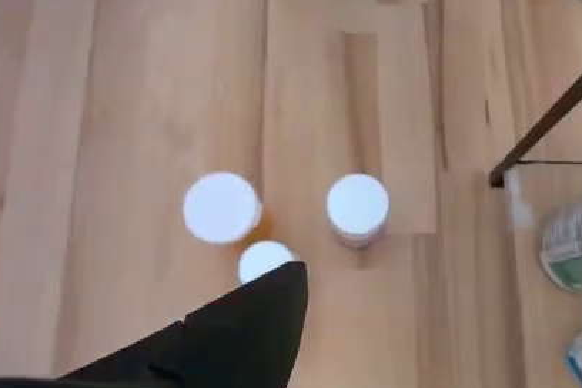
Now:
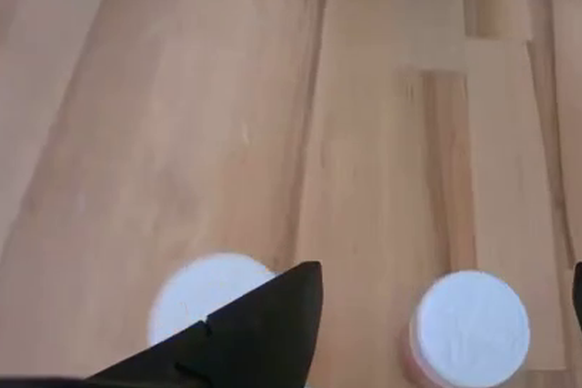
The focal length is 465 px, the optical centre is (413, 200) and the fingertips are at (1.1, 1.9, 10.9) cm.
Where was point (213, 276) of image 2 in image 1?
[211, 190]
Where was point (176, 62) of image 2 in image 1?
[163, 35]
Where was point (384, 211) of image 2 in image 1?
[320, 139]
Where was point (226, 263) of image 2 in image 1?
[219, 179]
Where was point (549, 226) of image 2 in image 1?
[431, 143]
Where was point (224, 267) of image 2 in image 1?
[218, 183]
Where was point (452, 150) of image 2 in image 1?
[366, 93]
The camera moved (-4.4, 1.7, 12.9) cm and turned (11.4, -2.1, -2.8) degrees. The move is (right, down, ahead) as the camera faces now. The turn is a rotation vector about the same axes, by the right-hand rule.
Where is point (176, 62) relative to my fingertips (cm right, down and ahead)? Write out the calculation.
Same point in image 1: (163, 35)
Lens distortion: small
Without the rotation = (163, 35) rotated by (-11.4, 2.1, 2.8) degrees = (202, 125)
Shift in y = 125 − 62 = 63 px
Pixels from centre = 125 − 200 = -75 px
Depth = (focal length × move down − pixels from centre × move ahead) ÷ shift = (465 × 1.7 − (-75) × 12.9) ÷ 63 = (790.5 − (-967.5)) ÷ 63 = 1758 ÷ 63 = 27.9 cm
Right of the camera ≈ -14.4 cm
Down from the camera ≈ -8.4 cm
From the fingertips = (right, down, depth) − fingertips = (-14.4, -8.4, 27.9) − (1.1, 1.9, 10.9) = (-15.5, -10.3, 17.0) cm
Between the fingers? no
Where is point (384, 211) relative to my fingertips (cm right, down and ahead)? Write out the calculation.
Same point in image 1: (320, 139)
Lens distortion: small
Without the rotation = (320, 139) rotated by (-11.4, 2.1, 2.8) degrees = (339, 228)
Shift in x = 339 − 384 = -45 px
Pixels from centre = 339 − 413 = -74 px
Depth = (focal length × move right − pixels from centre × move ahead) ÷ shift = (465 × (-4.4) − (-74) × 12.9) ÷ (-45) = (-2046 − (-954.6)) ÷ (-45) = -1091.4 ÷ (-45) = 24.3 cm
Right of the camera = (x − centre x) × depth ÷ focal length = (384 − 413) × 24.3 ÷ 465 = -1.5 cm
Down from the camera = (y − centre y) × depth ÷ focal length = (211 − 200) × 24.3 ÷ 465 = 0.6 cm
From the fingertips = (right, down, depth) − fingertips = (-1.5, 0.6, 24.3) − (1.1, 1.9, 10.9) = (-2.6, -1.3, 13.4) cm
Between the fingers? no
